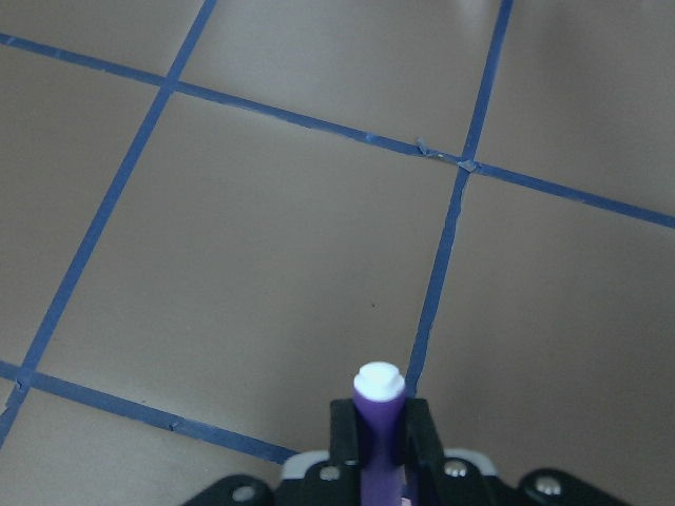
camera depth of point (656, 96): 403 millimetres
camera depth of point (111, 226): 354 millimetres
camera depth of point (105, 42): 398 millimetres
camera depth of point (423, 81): 399 millimetres
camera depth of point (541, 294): 354 millimetres
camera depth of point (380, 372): 149 millimetres
